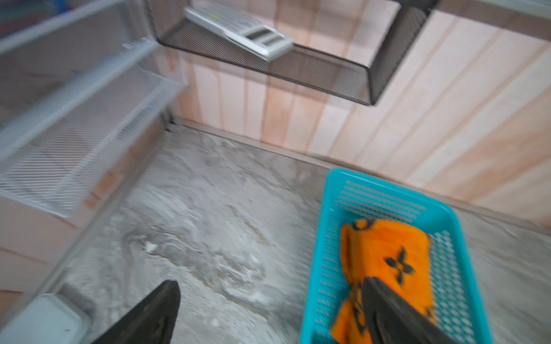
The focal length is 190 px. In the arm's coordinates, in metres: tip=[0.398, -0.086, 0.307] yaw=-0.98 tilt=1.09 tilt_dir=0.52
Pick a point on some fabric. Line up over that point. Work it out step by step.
Fabric: at (385, 247)
Spot straight below the gripper: (250, 306)
Error right in the picture ≈ 0.216 m
Error up in the picture ≈ 0.076 m
Picture right, in the arm's axes = (cos(yaw), sin(yaw)) = (cos(-0.98), sin(-0.98)) = (0.557, -0.830)
Picture up, in the arm's axes = (-sin(yaw), cos(yaw)) = (0.830, 0.557)
Move = error right × picture right + error up × picture up = 0.216 × (0.557, -0.830) + 0.076 × (0.830, 0.557) = (0.183, -0.137) m
New position = tip + move = (0.398, -0.086) + (0.183, -0.137) = (0.581, -0.223) m
Length of the move = √(0.183² + (-0.137)²) = 0.229 m
Lined up before the move (within 0.02 m)? 0.229 ≥ 0.02, so no
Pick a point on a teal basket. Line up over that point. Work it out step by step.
Teal basket: at (358, 195)
Spot straight below the gripper: (250, 306)
Error right in the picture ≈ 0.214 m
Error up in the picture ≈ 0.185 m
Picture right, in the arm's axes = (cos(yaw), sin(yaw)) = (cos(-0.98), sin(-0.98)) = (0.557, -0.830)
Picture up, in the arm's axes = (-sin(yaw), cos(yaw)) = (0.830, 0.557)
Move = error right × picture right + error up × picture up = 0.214 × (0.557, -0.830) + 0.185 × (0.830, 0.557) = (0.273, -0.075) m
New position = tip + move = (0.398, -0.086) + (0.273, -0.075) = (0.671, -0.161) m
Length of the move = √(0.273² + (-0.075)²) = 0.283 m
Lined up before the move (within 0.02 m)? 0.283 ≥ 0.02, so no
